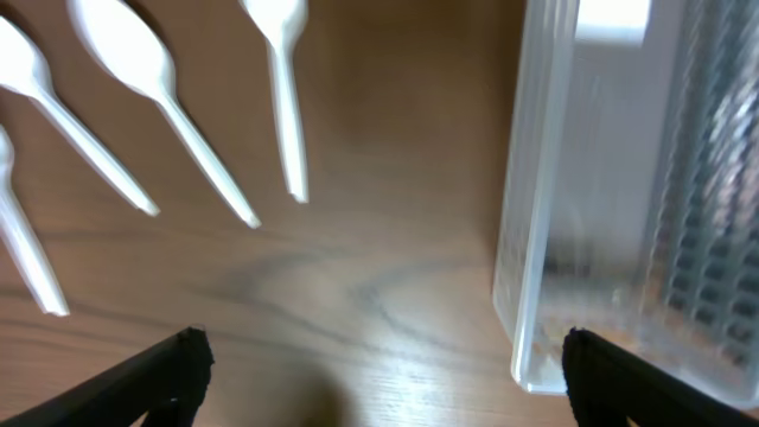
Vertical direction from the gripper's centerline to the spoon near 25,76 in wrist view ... Up
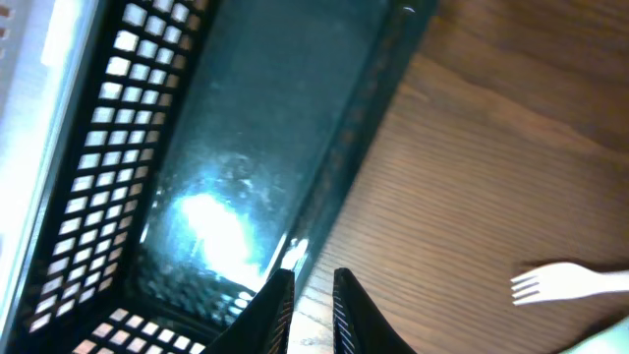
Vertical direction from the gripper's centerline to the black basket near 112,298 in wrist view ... Down
